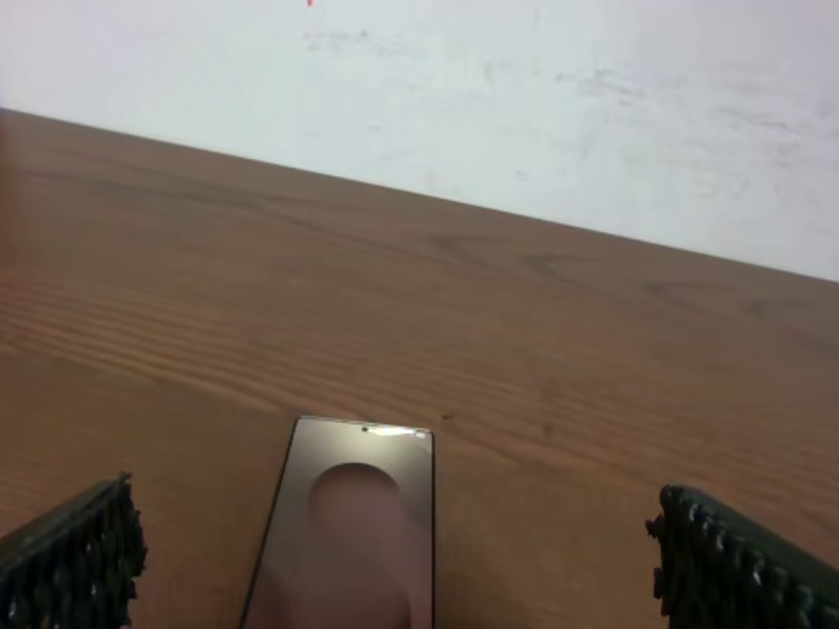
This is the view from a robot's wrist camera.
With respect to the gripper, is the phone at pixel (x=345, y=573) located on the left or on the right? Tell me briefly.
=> Should be left.
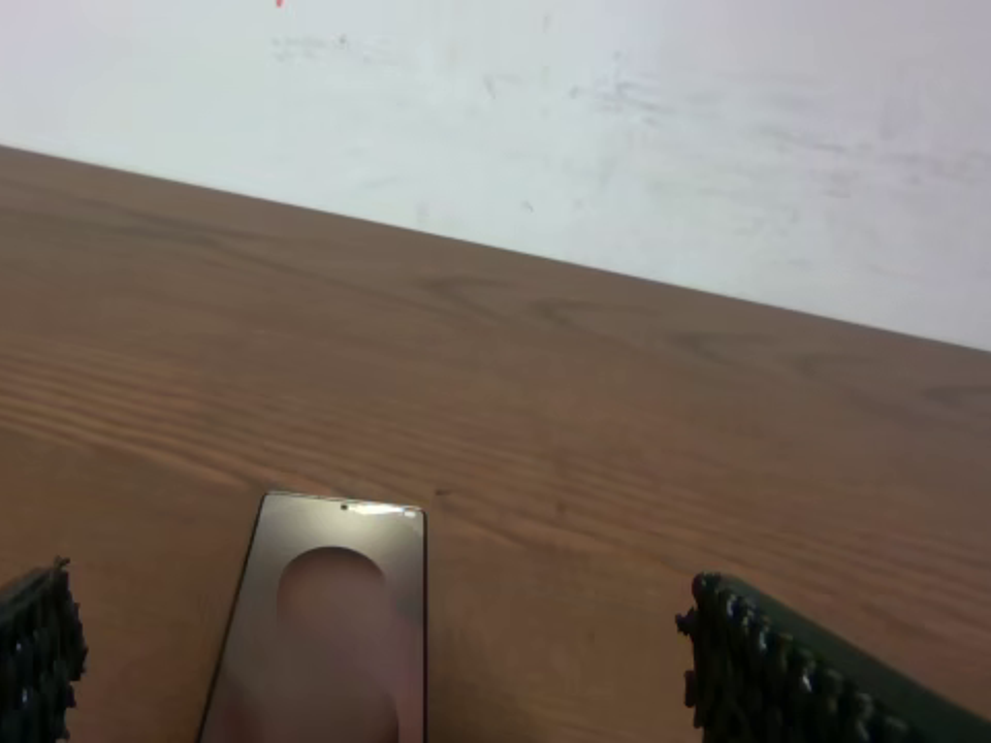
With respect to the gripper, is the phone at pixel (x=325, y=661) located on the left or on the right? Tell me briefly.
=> Should be left.
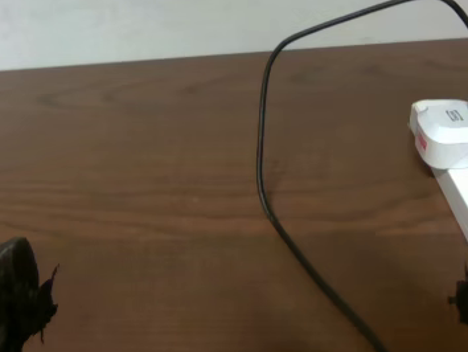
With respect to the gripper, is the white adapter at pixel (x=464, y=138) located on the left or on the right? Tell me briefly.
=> Should be right.
